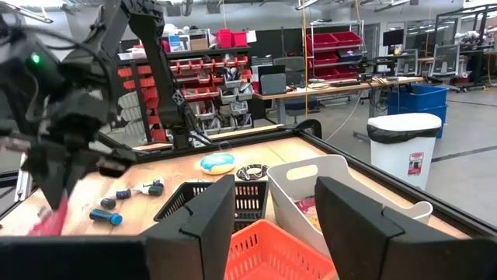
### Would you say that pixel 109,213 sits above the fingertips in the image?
no

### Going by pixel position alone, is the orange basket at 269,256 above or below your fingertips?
below

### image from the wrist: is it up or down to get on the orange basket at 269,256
down

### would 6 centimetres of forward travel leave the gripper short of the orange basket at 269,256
yes

